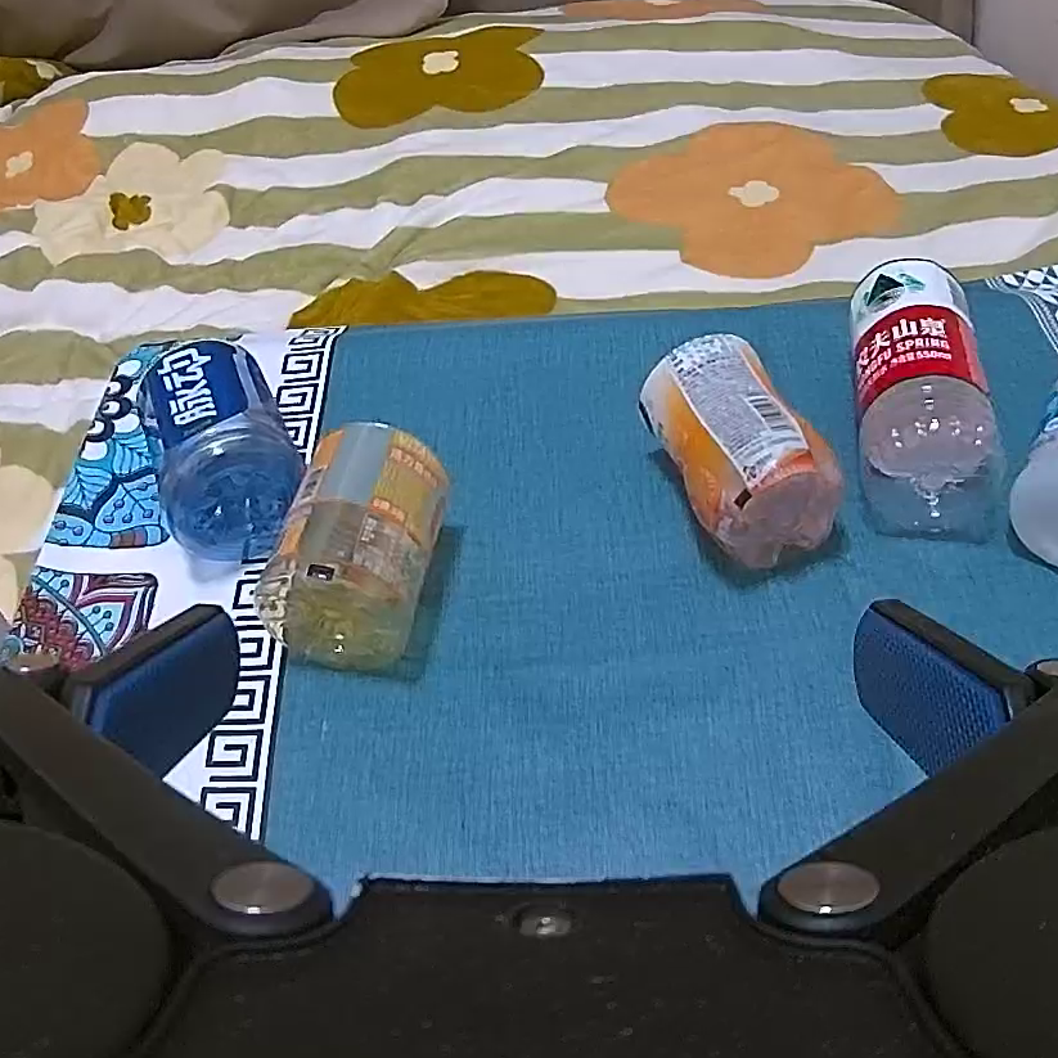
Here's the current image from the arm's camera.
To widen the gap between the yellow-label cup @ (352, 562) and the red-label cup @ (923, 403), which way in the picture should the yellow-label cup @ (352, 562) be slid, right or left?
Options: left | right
left
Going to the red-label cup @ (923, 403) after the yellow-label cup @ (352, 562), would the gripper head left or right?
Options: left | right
right
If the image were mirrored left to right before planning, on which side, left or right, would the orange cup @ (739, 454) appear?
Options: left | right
left
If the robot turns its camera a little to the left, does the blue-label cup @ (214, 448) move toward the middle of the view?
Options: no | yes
yes
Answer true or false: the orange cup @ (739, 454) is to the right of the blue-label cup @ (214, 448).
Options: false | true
true
